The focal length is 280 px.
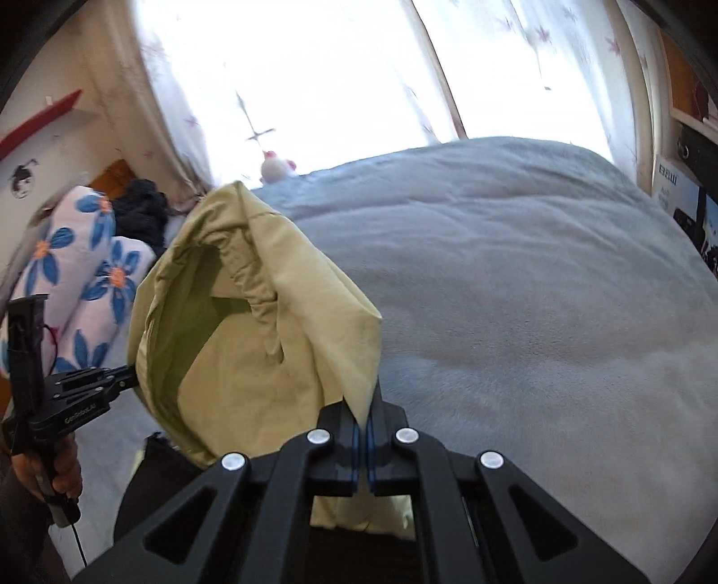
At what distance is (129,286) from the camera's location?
643mm

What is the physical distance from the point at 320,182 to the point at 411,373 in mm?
658

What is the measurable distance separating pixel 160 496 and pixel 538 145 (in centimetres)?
109.3

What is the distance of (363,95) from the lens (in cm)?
69.6

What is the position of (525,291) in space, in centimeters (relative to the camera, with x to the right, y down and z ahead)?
(20.9, -2.2, 30.0)

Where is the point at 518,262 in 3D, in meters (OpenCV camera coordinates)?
(0.219, -0.064, 0.329)

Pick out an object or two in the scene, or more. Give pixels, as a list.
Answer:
- floral pillow (85,265)

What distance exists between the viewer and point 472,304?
315 mm

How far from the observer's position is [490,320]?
294 mm

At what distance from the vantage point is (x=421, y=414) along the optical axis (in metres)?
0.253

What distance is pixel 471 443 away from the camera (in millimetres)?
216

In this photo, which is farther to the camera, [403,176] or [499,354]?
[403,176]

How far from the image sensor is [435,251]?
15.22 inches

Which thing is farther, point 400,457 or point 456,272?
point 456,272

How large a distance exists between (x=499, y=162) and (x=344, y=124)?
0.561 metres

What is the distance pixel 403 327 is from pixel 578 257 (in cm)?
28.4

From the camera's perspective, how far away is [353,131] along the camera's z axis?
2.684ft

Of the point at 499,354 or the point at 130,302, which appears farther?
the point at 130,302
